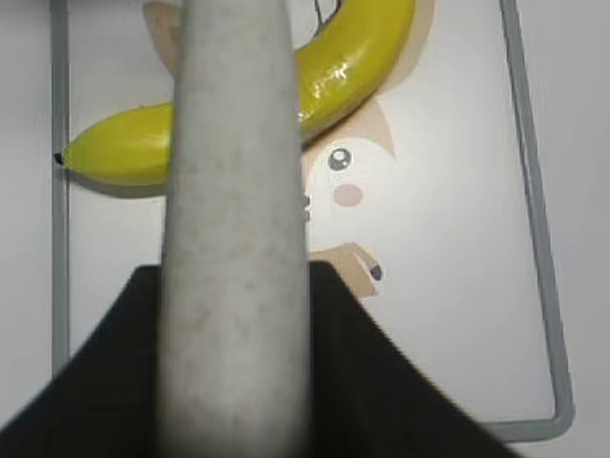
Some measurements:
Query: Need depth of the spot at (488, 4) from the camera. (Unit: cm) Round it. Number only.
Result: 38
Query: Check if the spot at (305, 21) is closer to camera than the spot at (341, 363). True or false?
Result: false
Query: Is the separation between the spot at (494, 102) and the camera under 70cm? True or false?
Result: true
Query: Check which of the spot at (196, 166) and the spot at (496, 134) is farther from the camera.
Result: spot at (496, 134)
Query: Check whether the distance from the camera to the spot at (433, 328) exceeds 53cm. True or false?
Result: false
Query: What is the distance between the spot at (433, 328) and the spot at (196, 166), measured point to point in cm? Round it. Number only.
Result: 28
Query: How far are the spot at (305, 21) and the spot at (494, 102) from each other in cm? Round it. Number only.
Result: 10
